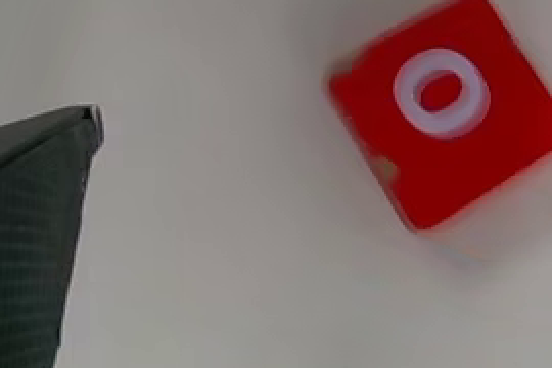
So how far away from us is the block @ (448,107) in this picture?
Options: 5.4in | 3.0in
5.4in
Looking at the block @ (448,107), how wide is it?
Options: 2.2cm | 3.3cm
3.3cm
